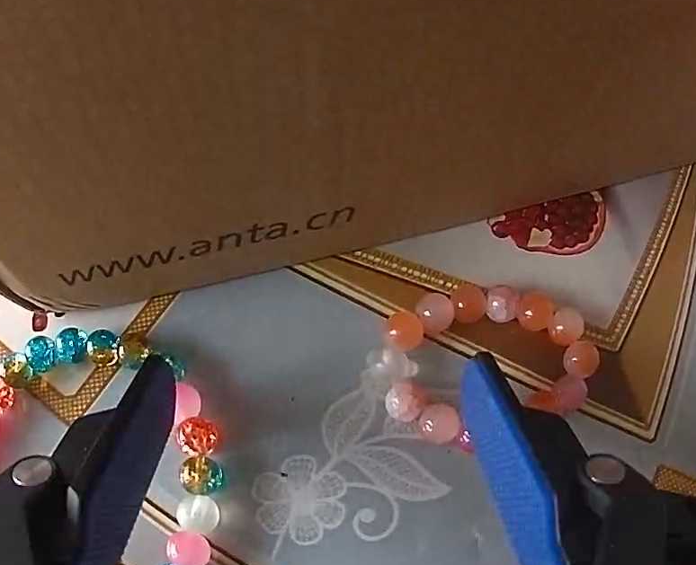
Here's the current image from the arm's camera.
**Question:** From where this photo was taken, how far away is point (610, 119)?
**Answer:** 13 cm.

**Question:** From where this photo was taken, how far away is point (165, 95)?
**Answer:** 9 cm.

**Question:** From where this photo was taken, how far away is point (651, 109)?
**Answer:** 13 cm.

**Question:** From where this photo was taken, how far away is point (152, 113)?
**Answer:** 9 cm.

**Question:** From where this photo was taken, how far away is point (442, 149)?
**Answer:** 12 cm.

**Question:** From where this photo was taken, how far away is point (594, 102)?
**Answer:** 12 cm.

